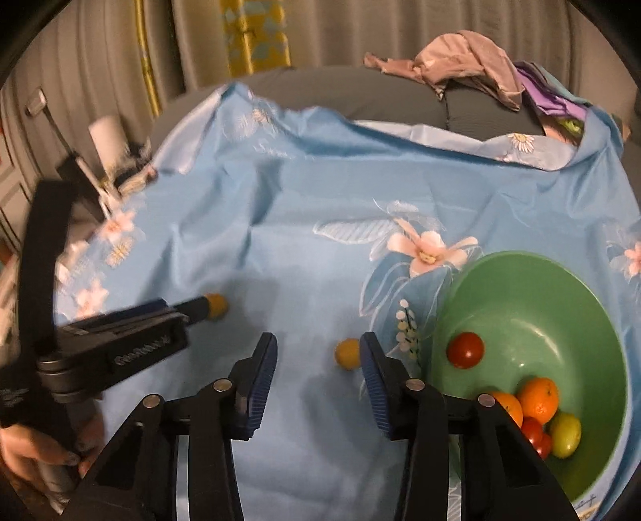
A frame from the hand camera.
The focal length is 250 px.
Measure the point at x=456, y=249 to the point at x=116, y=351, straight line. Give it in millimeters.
281 millimetres.

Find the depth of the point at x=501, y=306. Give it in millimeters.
182 millimetres.

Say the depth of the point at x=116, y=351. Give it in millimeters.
74 millimetres.

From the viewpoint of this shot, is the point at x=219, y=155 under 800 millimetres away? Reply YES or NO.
YES.

